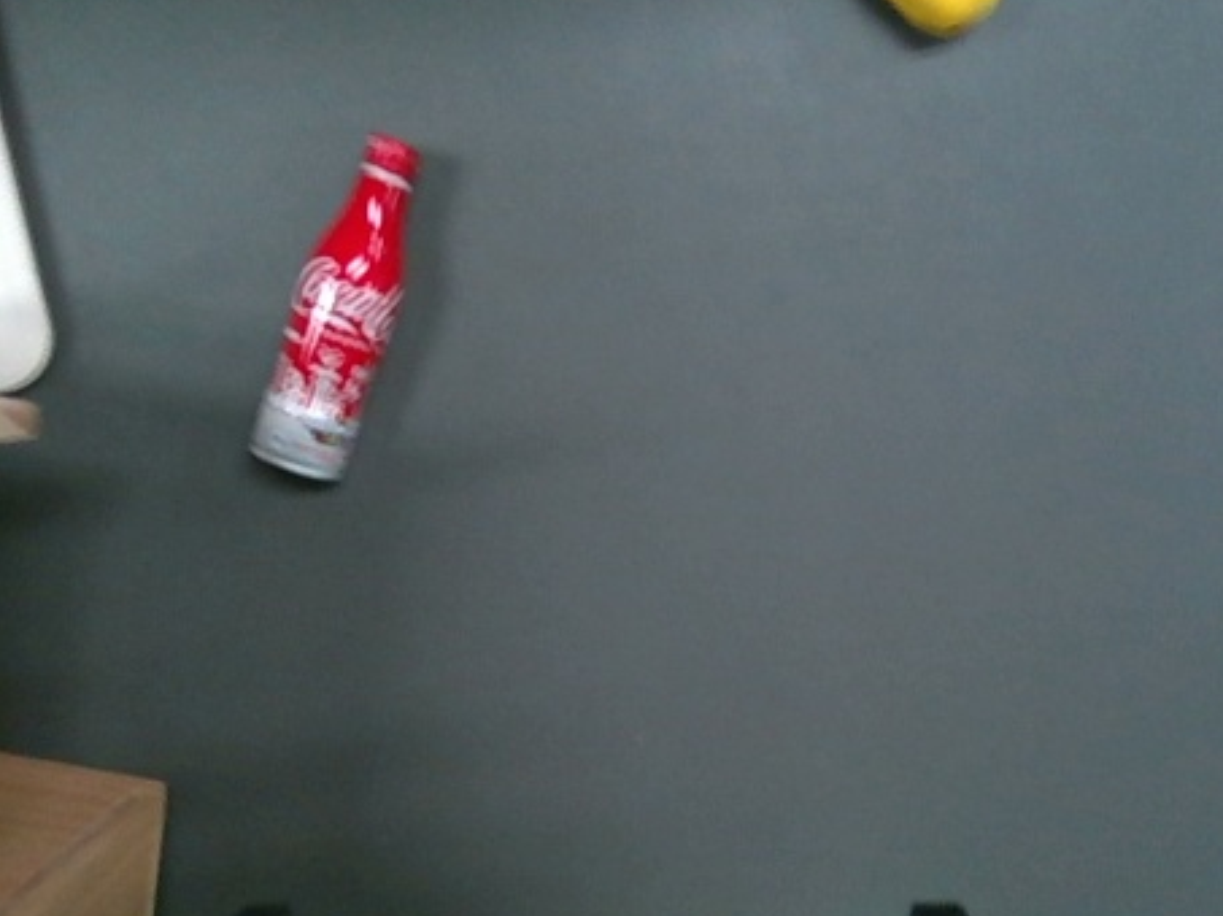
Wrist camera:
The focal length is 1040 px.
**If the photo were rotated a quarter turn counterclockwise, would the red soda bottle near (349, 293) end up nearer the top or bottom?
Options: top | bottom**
bottom

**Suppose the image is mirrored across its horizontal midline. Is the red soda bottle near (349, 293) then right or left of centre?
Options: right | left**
left

